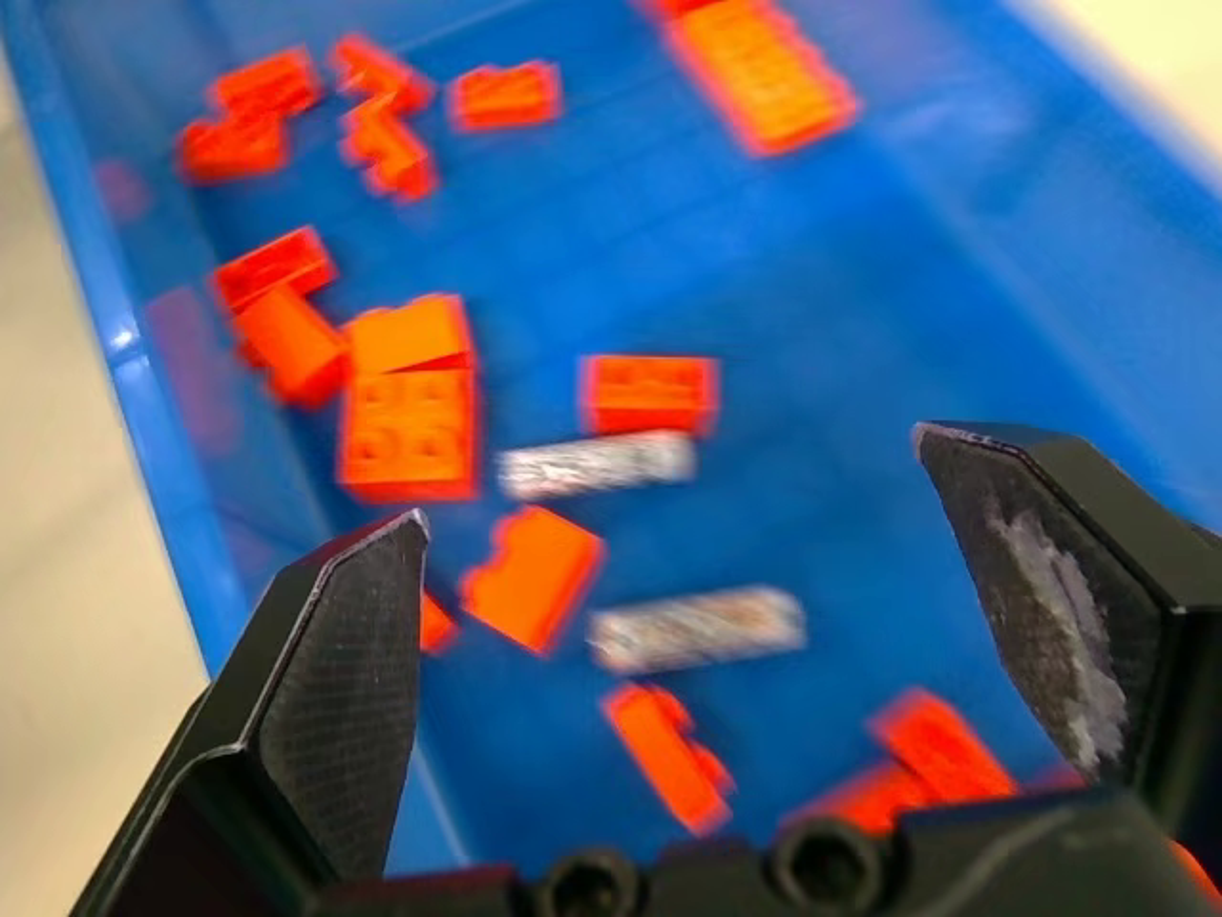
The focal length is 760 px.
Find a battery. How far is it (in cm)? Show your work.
Pixel: (745, 621)
Endpoints: (592, 647), (803, 613)
Size in pixels = sqrt((803 - 592)^2 + (647 - 613)^2) = 214 px
Actual size ≈ 5.3 cm
Distance from the camera = focal length * actual size / size in pixels = 760 * 5.3 / 214 = 18.8 cm
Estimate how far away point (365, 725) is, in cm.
7.7
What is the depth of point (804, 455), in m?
0.201
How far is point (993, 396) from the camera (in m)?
0.202
